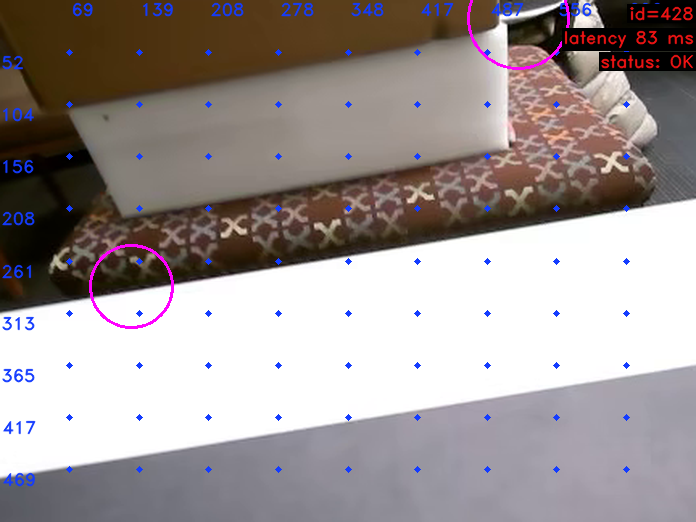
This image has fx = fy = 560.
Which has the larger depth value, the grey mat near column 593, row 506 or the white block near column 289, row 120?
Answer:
white block
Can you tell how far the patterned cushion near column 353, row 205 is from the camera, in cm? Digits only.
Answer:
53.6
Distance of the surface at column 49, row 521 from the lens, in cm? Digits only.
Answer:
14.6
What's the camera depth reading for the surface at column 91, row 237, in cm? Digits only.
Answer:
58.1
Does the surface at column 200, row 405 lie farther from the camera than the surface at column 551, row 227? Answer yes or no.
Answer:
No.
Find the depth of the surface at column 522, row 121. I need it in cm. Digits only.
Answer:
59.8
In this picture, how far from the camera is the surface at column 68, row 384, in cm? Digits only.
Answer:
18.8
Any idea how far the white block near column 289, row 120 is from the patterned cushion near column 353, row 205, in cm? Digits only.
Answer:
9.7
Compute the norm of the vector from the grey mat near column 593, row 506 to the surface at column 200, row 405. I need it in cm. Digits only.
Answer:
11.2
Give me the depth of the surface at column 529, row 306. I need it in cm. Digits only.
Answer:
17.6
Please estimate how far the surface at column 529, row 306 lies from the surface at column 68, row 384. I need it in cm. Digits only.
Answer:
15.3
